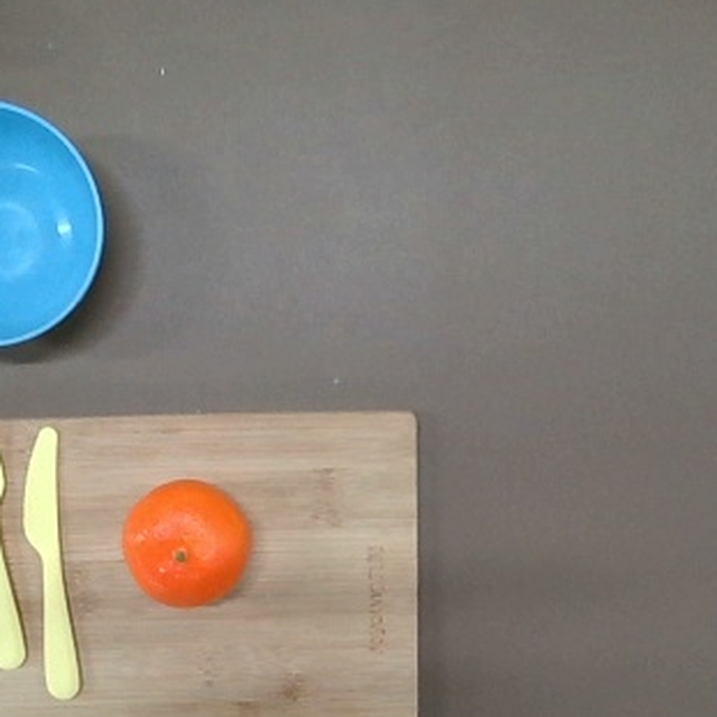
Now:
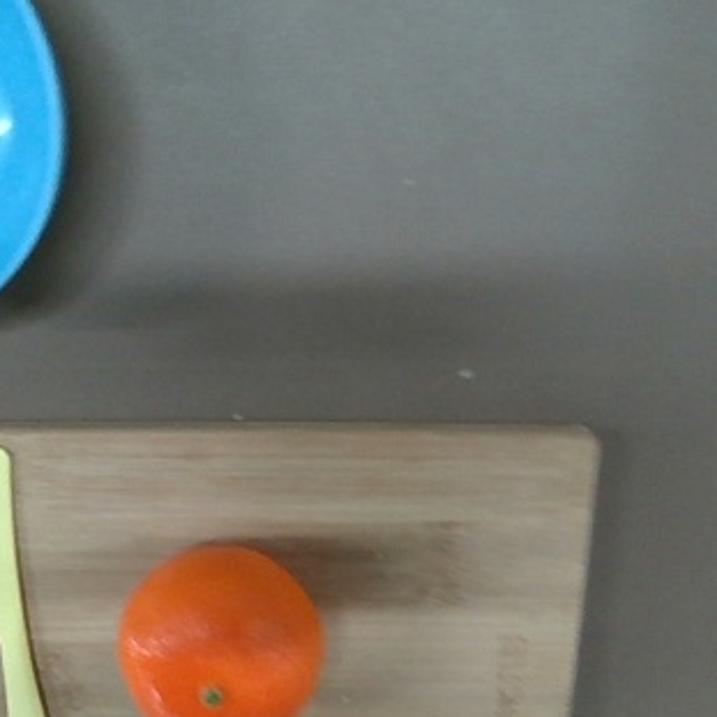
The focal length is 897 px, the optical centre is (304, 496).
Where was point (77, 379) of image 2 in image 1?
[100, 388]
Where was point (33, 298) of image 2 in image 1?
[75, 343]
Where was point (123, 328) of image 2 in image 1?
[129, 357]
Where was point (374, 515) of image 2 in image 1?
[283, 466]
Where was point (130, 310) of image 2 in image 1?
[134, 345]
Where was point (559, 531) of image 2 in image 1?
[398, 473]
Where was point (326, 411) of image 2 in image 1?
[252, 405]
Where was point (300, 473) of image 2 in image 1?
[236, 440]
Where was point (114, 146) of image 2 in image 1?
[127, 252]
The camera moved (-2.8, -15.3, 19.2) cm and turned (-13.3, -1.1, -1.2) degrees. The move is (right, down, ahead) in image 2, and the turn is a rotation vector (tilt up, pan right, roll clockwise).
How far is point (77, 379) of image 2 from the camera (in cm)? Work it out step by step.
Match in image 1: (100, 388)
Lens distortion: small
Without the rotation = (100, 388) rotated by (13.3, 1.1, 1.2) degrees = (112, 163)
Shift in y = 163 − 379 = -216 px
Pixels from centre = 163 − 496 = -333 px
Depth = (focal length × move down − pixels from centre × move ahead) ÷ shift = (897 × (-15.3) − (-333) × 19.2) ÷ (-216) = (-13724.1 − (-6393.6)) ÷ (-216) = -7330.5 ÷ (-216) = 33.9 cm
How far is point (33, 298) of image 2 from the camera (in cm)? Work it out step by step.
Match in image 1: (75, 343)
Lens distortion: small
Without the rotation = (75, 343) rotated by (13.3, 1.1, 1.2) degrees = (83, 112)
Shift in y = 112 − 298 = -186 px
Pixels from centre = 112 − 496 = -384 px
Depth = (focal length × move down − pixels from centre × move ahead) ÷ shift = (897 × (-15.3) − (-384) × 19.2) ÷ (-186) = (-13724.1 − (-7372.8)) ÷ (-186) = -6351.3 ÷ (-186) = 34.1 cm
